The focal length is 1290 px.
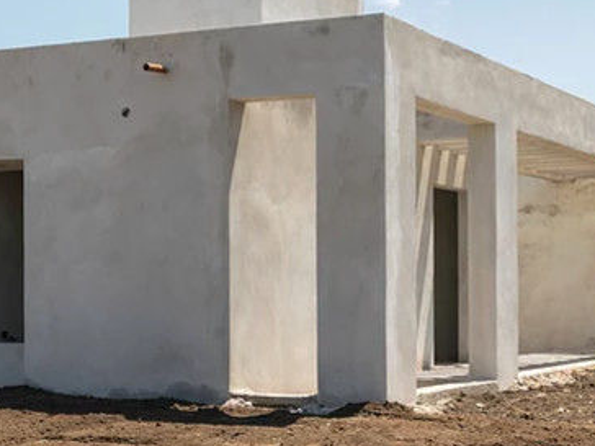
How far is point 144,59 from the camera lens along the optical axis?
13100 millimetres

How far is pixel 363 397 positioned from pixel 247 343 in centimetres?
168

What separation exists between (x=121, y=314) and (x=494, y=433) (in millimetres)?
4366

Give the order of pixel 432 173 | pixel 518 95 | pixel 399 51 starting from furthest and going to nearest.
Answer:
1. pixel 432 173
2. pixel 518 95
3. pixel 399 51

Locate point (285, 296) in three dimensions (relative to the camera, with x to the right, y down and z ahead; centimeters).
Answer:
(-12, 78, 1385)

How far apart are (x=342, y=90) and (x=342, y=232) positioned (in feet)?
4.34

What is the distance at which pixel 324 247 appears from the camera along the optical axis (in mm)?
11970

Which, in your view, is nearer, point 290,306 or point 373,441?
point 373,441

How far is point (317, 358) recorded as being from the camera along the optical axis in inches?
476

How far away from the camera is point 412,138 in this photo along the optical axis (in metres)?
12.3

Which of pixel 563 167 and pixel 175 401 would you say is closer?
pixel 175 401

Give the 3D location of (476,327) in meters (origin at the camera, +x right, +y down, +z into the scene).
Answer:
(1.95, 1.14, 13.98)

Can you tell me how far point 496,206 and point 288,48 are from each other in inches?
119

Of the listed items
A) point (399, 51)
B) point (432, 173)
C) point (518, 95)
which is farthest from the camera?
point (432, 173)

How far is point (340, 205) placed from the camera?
11904mm

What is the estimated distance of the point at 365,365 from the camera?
1171 cm

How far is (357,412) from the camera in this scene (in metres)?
11.4

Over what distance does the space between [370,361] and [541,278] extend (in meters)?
11.6

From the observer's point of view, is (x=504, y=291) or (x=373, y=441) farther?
(x=504, y=291)

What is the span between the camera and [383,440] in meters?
10.1

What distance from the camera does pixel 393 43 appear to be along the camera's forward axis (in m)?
11.9

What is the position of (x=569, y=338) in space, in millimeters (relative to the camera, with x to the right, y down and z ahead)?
(4773, 2043, 22351)

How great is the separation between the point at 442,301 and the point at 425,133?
4206 mm
